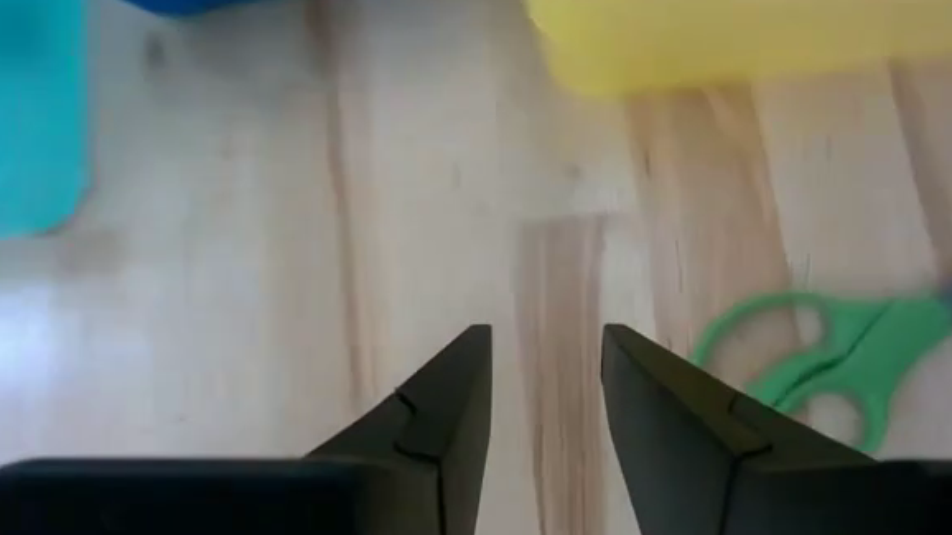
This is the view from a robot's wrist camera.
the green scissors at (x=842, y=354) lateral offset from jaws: Right: 95 millimetres
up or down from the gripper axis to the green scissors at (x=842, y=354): Down
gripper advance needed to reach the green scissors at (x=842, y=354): 47 millimetres
